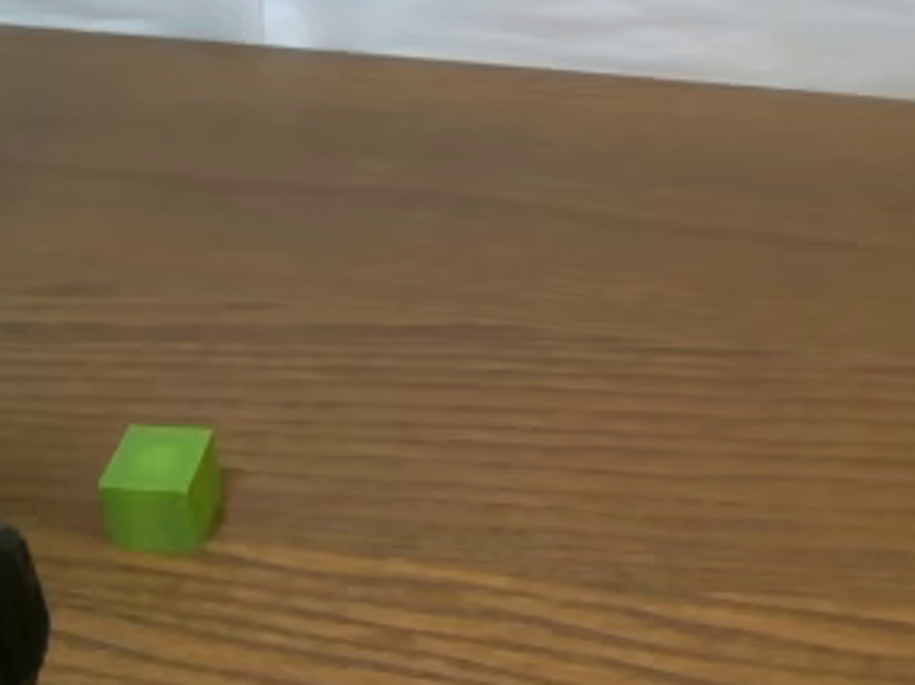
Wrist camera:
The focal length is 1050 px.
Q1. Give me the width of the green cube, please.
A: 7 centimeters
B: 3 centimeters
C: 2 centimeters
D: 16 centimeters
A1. B

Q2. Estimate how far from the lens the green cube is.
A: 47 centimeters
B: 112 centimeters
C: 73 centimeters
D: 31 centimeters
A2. D

